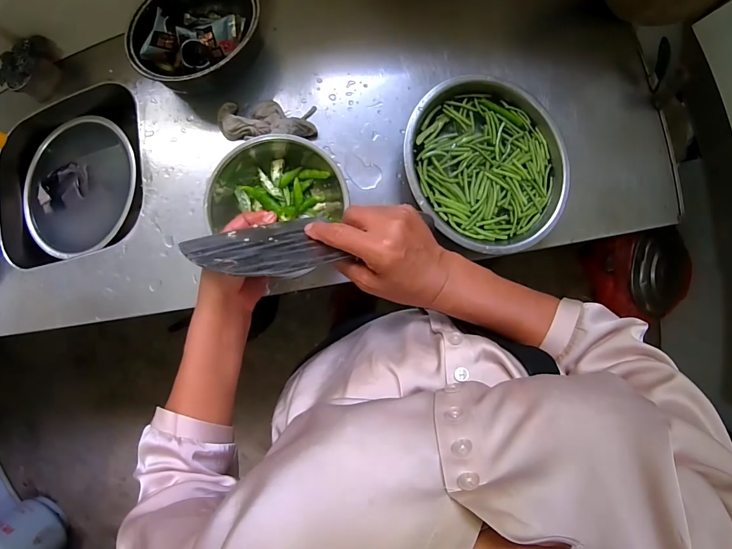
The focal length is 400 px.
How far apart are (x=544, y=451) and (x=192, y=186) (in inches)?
22.72

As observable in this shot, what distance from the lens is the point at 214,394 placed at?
1.188 ft

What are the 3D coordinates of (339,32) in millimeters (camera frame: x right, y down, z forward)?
(-34, -404, 581)

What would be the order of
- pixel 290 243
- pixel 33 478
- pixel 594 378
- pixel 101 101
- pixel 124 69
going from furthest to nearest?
1. pixel 33 478
2. pixel 101 101
3. pixel 124 69
4. pixel 290 243
5. pixel 594 378

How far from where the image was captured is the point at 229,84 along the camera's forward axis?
56.7 cm

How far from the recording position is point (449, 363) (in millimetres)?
308

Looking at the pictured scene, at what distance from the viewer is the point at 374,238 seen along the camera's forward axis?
329 millimetres

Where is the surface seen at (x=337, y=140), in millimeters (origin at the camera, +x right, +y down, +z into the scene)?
(-40, -202, 579)

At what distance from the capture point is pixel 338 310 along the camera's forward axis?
1307 mm

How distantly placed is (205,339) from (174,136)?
0.39m

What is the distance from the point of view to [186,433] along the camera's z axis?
0.34 meters

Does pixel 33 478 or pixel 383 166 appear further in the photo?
pixel 33 478

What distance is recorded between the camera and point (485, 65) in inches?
23.61

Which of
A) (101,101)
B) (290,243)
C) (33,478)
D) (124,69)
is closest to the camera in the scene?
(290,243)

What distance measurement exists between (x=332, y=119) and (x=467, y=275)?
0.35m

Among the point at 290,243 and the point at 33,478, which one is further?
the point at 33,478

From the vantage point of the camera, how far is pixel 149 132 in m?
0.55

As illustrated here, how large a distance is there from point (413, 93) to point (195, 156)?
361mm

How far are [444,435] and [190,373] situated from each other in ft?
0.84

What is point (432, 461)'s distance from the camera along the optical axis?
0.20 m

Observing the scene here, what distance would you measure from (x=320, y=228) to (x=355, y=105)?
12.49 inches

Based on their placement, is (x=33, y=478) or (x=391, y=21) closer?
(x=391, y=21)

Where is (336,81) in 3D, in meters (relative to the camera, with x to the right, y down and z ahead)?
(-0.041, -0.305, 0.578)
